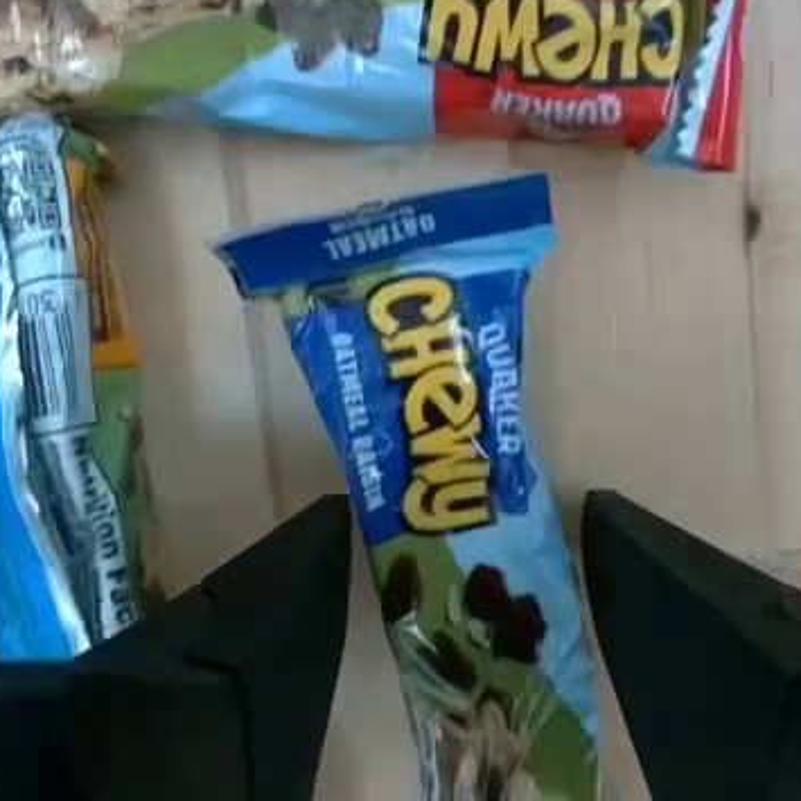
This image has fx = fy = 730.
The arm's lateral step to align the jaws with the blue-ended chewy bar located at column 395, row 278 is 1.1 cm left.
